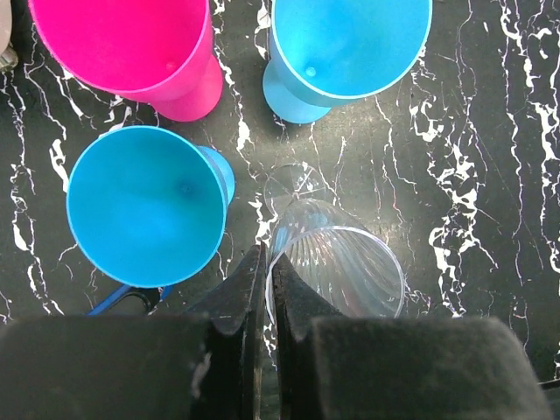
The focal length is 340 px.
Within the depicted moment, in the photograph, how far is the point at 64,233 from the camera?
0.336m

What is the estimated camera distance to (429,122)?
349mm

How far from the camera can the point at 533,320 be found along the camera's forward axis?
39.4 centimetres

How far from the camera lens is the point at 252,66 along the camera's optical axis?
32.7 cm

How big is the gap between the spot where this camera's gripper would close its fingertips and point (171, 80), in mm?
101

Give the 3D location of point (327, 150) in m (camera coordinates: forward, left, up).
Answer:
(0.345, -0.054, 0.063)

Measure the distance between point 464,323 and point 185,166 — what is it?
0.782 feet

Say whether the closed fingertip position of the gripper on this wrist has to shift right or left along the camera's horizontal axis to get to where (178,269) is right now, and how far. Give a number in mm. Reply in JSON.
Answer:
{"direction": "left", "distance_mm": 52}

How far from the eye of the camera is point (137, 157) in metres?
0.216

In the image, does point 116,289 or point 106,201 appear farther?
point 116,289

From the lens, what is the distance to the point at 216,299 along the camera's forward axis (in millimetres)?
90

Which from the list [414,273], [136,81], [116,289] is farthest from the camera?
[414,273]

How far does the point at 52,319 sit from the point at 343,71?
26.2 centimetres

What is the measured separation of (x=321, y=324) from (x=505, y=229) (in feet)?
1.385

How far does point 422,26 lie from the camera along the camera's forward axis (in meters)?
0.176

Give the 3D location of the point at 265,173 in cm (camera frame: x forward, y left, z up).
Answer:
(34.3, 0.8, 3.9)

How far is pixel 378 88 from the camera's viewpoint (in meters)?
0.176

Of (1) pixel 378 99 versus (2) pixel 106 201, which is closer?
(2) pixel 106 201

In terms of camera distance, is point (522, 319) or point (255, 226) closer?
point (255, 226)

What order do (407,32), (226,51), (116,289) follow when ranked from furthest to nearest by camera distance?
(116,289) > (226,51) > (407,32)

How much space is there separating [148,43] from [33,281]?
261 millimetres

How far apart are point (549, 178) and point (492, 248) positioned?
9.8 cm

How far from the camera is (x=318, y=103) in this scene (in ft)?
0.674

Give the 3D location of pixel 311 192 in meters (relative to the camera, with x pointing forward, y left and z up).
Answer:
(0.351, -0.038, 0.021)

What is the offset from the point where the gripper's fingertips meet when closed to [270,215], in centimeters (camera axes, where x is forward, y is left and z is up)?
(20.1, 0.1, 1.6)

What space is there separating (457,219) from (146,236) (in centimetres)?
31.5

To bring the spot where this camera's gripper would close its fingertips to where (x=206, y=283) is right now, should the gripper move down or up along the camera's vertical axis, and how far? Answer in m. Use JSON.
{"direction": "down", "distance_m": 0.055}
